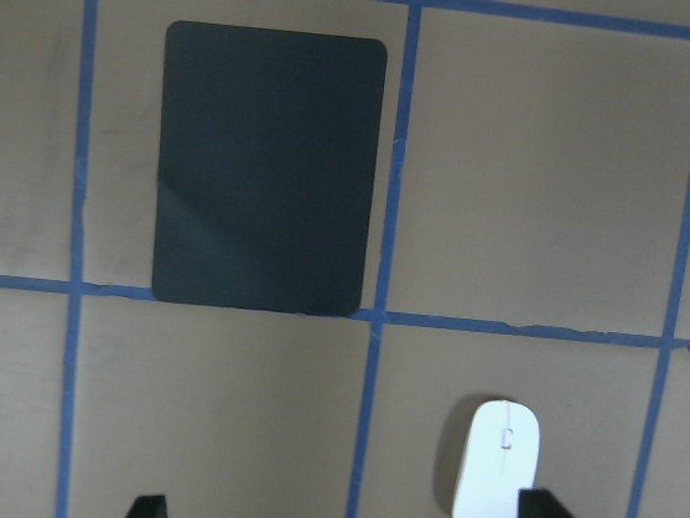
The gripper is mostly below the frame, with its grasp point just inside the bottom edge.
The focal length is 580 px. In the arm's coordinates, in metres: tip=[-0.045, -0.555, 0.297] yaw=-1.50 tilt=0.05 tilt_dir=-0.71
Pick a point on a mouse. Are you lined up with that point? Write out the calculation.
Mouse: pixel (504, 436)
Spot straight below the gripper: (299, 341)
Error right in the picture ≈ 0.164 m
Error up in the picture ≈ -0.080 m
Picture right, in the arm's axes = (cos(yaw), sin(yaw)) = (cos(-1.50), sin(-1.50)) = (0.071, -0.997)
Picture up, in the arm's axes = (-sin(yaw), cos(yaw)) = (0.997, 0.071)
Move = error right × picture right + error up × picture up = 0.164 × (0.071, -0.997) + (-0.080) × (0.997, 0.071) = (-0.068, -0.169) m
Target = tip + move = (-0.045, -0.555) + (-0.068, -0.169) = (-0.113, -0.724) m
Distance to move = √((-0.068)² + (-0.169)²) = 0.182 m
Lined up (within 0.02 m)? 0.182 ≥ 0.02, so no
